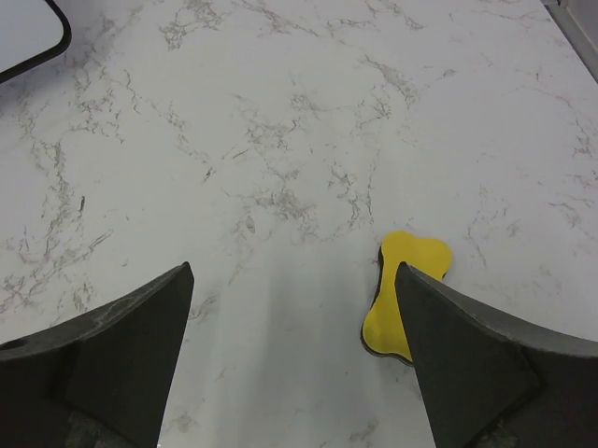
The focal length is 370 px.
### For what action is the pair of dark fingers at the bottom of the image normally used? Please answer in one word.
Grasping

### What's the distance from my viewpoint to the yellow bone-shaped eraser near column 386, row 313? Say it as you would aloud.
seven inches

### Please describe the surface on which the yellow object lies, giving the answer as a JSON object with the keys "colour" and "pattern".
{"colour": "white", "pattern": "grey marble-like veins"}

### How far away from the viewer does point column 506, row 350 sit? Say it as you would aloud.
three inches

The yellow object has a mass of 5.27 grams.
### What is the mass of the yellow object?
The yellow object has a mass of 5.27 grams.

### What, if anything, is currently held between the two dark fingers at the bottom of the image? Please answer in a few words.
Nothing is being held

